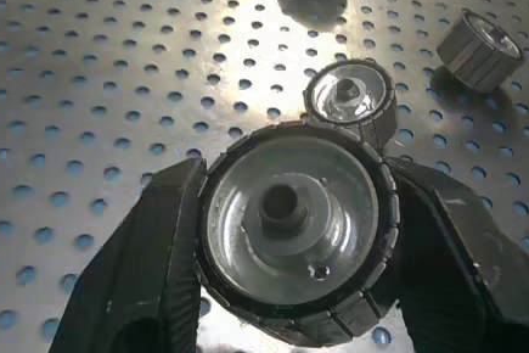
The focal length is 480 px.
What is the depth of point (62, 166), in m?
0.19
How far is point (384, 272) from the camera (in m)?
0.08
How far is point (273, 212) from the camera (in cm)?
9.1
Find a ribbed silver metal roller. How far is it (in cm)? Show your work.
Pixel: (478, 52)
Endpoints: (448, 32), (511, 75)
Size in pixels = √((511 − 448)² + (75 − 32)²) = 76 px
Actual size ≈ 3.4 cm
Depth = focal length × actual size / size in pixels = 480 × 3.4 / 76 = 21.5 cm
